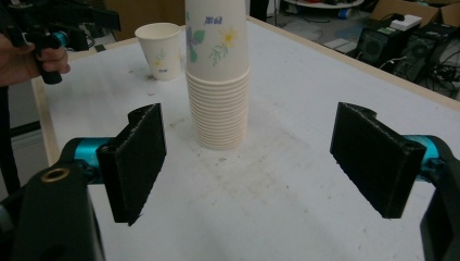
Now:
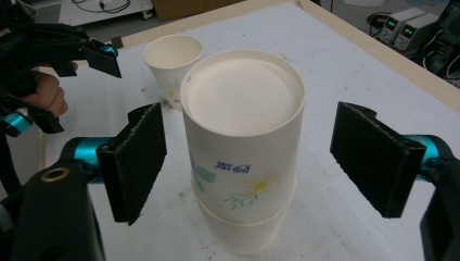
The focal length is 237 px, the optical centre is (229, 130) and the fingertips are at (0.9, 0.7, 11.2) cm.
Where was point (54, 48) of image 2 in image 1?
[69, 11]
